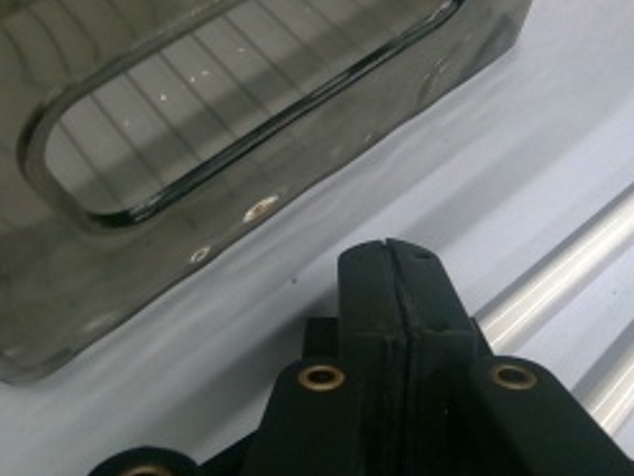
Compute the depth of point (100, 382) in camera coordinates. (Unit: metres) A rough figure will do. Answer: 0.12m
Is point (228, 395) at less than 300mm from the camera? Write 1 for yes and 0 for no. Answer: 1
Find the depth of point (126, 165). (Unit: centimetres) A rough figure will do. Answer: 14cm
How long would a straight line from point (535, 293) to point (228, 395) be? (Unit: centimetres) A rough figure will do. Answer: 7cm
